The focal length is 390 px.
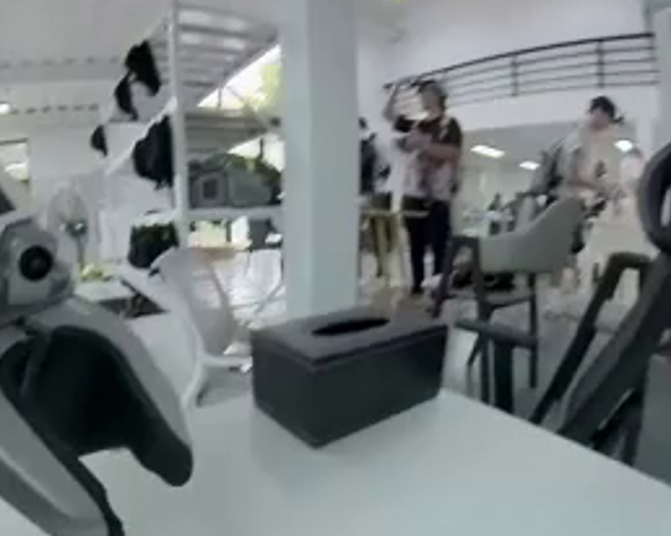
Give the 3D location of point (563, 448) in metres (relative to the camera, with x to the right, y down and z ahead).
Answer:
(0.244, 0.173, 0.362)

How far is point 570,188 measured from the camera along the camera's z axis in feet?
7.71

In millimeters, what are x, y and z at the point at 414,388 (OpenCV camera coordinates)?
(94, 134, 436)

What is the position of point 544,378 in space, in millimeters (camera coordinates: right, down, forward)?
(1057, 499, 1841)

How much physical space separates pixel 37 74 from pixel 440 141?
13.363ft

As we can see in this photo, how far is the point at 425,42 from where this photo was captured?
704.2cm

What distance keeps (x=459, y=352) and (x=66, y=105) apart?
17.503ft

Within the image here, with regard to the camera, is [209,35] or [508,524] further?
[209,35]

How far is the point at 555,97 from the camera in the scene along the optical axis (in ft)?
18.84

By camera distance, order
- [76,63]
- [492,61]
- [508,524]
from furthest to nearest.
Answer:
[492,61] > [76,63] > [508,524]

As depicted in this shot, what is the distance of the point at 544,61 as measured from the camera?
18.908 ft

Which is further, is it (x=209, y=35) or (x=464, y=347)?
(x=464, y=347)

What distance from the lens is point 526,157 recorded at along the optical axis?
653.2 centimetres

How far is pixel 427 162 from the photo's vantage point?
2881 mm

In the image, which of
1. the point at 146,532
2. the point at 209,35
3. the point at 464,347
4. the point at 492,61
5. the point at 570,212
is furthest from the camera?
the point at 492,61

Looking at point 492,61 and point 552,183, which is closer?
point 552,183

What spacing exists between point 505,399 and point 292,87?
1.37 m

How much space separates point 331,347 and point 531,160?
718.0 cm

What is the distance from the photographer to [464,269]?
1434mm

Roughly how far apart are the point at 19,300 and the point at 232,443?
270mm

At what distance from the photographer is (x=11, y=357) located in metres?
0.12

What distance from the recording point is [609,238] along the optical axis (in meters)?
2.62

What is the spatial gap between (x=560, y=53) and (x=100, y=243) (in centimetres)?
670.9
